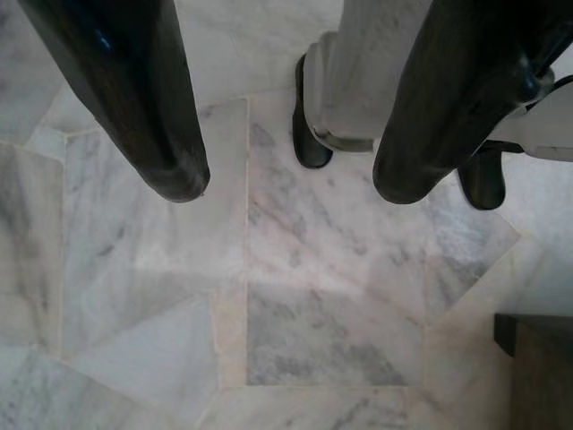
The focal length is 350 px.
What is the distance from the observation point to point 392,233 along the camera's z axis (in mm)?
625

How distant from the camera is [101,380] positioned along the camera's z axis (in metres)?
0.62

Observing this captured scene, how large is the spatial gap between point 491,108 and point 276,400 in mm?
661

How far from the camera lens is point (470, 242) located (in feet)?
2.06

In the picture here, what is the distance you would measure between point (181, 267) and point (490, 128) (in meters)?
0.61

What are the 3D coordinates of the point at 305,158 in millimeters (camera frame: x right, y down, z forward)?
(29, -94, 599)

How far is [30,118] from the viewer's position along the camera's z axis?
24.21 inches

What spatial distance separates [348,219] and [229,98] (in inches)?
11.57

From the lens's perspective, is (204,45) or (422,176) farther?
(204,45)

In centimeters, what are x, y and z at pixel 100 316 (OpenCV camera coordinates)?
(-32.8, 18.0, 61.9)

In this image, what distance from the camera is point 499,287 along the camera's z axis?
0.63 metres

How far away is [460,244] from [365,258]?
0.562 feet

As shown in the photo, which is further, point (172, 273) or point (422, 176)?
point (172, 273)

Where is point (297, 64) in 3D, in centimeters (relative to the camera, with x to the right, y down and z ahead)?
(1.6, -25.7, 60.6)

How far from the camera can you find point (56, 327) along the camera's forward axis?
2.029 ft

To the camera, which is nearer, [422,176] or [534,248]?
[422,176]

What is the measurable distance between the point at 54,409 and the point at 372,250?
0.62 meters

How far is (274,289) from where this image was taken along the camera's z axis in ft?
2.04

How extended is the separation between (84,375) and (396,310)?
22.03 inches

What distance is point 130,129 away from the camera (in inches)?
2.49

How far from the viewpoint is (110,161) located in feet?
2.03
